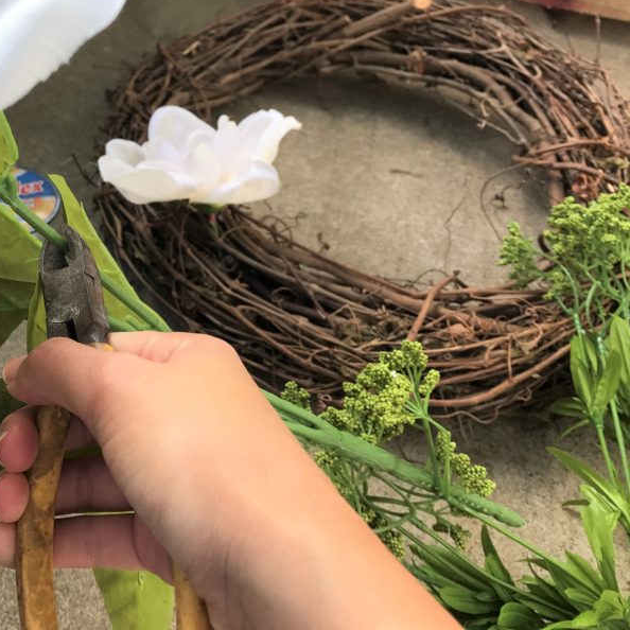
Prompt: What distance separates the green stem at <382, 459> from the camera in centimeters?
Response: approx. 58.6cm

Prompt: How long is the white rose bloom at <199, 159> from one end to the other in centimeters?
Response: approx. 14.6cm

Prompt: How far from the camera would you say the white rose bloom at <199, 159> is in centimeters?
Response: approx. 84.7cm

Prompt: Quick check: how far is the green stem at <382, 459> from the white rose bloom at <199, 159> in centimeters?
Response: approx. 31.6cm

